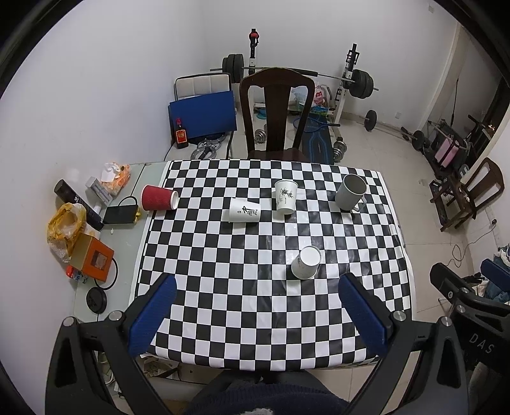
1. A robot computes the horizontal offset from the red cup at pixel <156, 198> to the white paper cup at pixel <286, 189> in image pixels, with x increasing rightward. Is that offset positive or negative?
A: negative B: positive
B
2. Using column numbers that increase to the right, is the column of the white paper cup at pixel <286, 189> the bigger number compared with the red cup at pixel <156, 198>?
A: yes B: no
A
